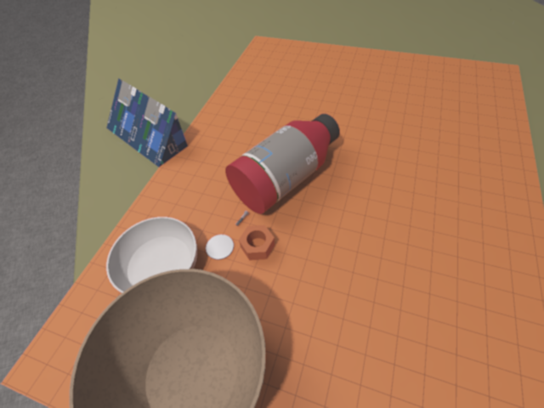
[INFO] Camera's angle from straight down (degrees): 37
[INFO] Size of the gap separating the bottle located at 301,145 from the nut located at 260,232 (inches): 0.5
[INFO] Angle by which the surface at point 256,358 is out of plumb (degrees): 24
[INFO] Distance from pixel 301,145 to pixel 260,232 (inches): 3.3
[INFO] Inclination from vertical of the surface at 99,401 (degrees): 20
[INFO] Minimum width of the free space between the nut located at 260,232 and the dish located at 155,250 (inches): 1.3
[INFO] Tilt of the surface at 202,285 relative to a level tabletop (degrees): 76
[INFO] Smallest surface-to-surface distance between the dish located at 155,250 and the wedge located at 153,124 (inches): 3.3
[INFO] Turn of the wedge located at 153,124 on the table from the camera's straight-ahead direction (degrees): 44
